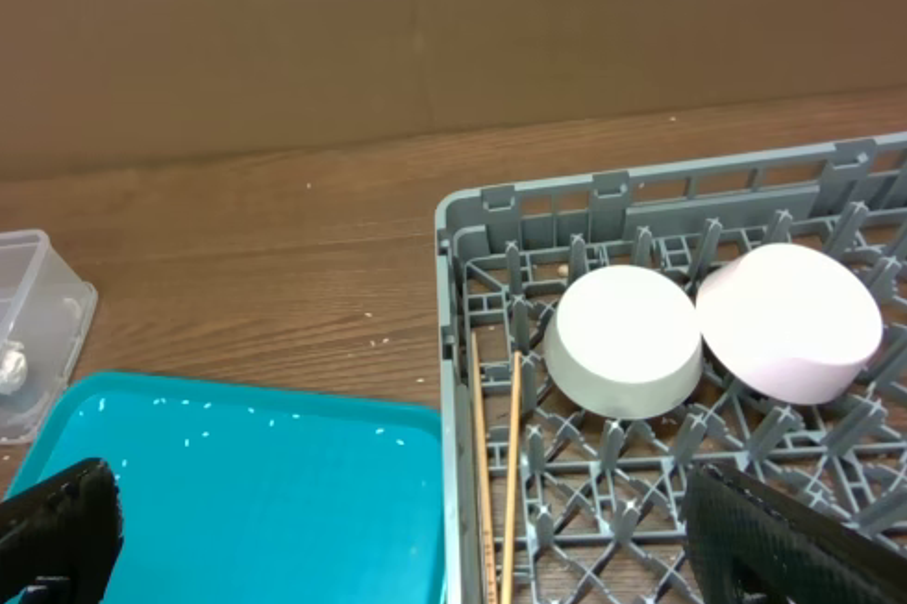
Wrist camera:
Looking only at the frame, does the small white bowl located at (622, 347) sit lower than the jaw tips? No.
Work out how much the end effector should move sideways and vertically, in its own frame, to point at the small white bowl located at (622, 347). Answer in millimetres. It's 154 millimetres right and 152 millimetres down in the gripper's frame.
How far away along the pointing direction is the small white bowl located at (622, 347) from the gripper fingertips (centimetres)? 29.3 centimetres ahead.
